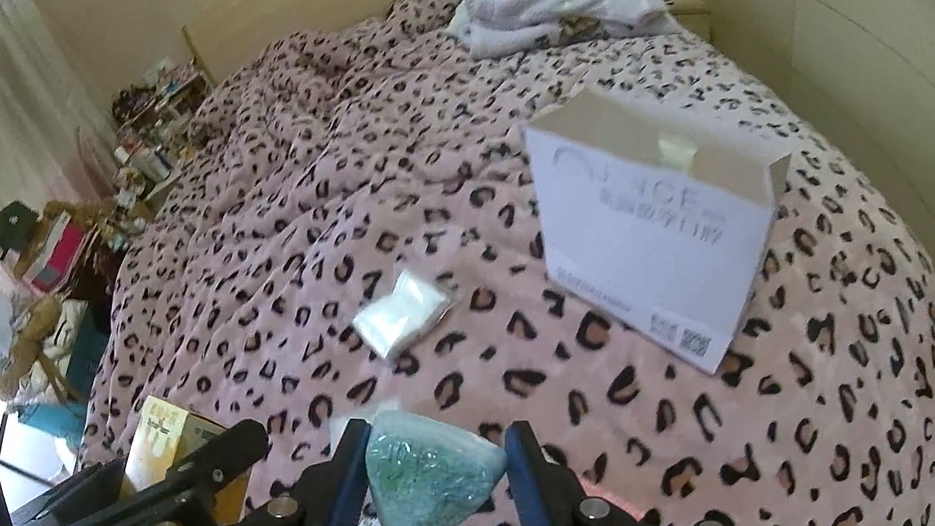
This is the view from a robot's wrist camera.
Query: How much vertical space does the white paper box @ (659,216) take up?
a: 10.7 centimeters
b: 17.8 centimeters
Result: b: 17.8 centimeters
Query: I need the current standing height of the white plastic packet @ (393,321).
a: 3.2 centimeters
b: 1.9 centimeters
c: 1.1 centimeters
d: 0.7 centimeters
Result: a: 3.2 centimeters
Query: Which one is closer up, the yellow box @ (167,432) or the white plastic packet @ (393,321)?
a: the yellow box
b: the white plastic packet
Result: a: the yellow box
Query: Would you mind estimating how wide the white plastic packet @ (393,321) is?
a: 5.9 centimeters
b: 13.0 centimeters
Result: a: 5.9 centimeters
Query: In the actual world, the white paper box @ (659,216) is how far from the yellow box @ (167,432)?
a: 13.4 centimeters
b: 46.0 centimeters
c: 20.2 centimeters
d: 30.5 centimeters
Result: d: 30.5 centimeters
